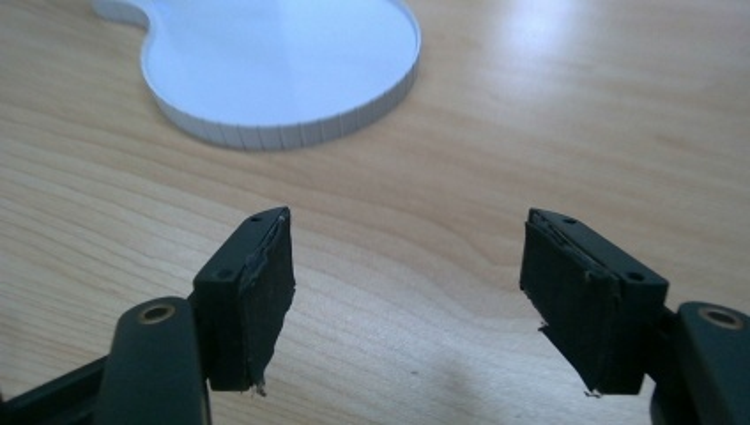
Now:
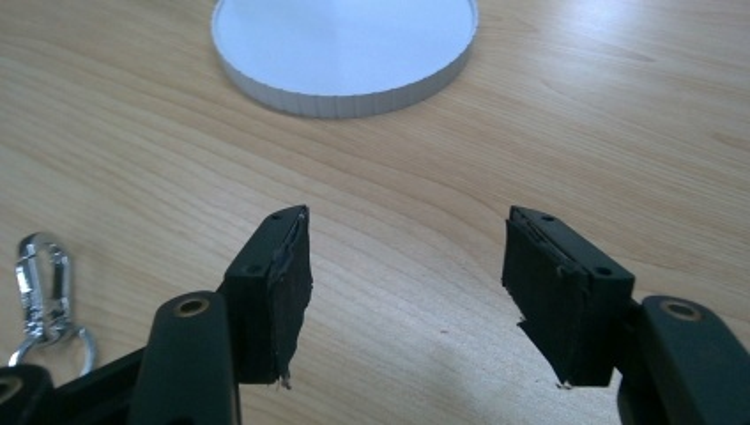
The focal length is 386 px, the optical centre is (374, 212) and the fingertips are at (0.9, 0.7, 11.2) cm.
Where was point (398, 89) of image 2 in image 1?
[346, 112]
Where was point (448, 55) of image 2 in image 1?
[395, 76]
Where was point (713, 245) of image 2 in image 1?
[674, 246]
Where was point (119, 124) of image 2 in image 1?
[37, 173]
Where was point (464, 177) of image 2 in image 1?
[421, 200]
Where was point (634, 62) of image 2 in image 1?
[574, 72]
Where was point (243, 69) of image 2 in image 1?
[176, 105]
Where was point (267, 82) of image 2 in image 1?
[204, 115]
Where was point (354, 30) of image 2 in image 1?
[299, 57]
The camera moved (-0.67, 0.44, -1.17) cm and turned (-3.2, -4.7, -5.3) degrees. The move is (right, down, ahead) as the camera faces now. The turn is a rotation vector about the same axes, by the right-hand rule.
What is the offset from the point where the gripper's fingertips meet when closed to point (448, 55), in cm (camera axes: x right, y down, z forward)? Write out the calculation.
Same point in image 1: (395, 76)
Lens distortion: small
Without the rotation = (395, 76) rotated by (3.2, 4.7, 5.3) degrees = (442, 54)
Shift in x = 442 - 448 = -6 px, too small to triangulate
Depth ≈ 22.2 cm
Right of the camera = (x - centre x) * depth / focal length = (448 - 374) * 22.2 / 386 = 4.3 cm
Down from the camera = (y - centre y) * depth / focal length = (55 - 212) * 22.2 / 386 = -9.0 cm
Offset = (right, down, depth) - fingertips = (4.3, -9.0, 22.2) - (0.9, 0.7, 11.2) = (3.4, -9.7, 11.0) cm
Is that point where the fingertips would close? no
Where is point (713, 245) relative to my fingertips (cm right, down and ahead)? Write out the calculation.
Same point in image 1: (674, 246)
Lens distortion: small, but the shift is too small to rely on once the turn is undone
Depth ≈ 17.1 cm
Right of the camera ≈ 15.2 cm
Down from the camera ≈ 1.5 cm
Offset = (right, down, depth) - fingertips = (15.2, 1.5, 17.1) - (0.9, 0.7, 11.2) = (14.3, 0.8, 5.9) cm
Is that point where the fingertips would close? no
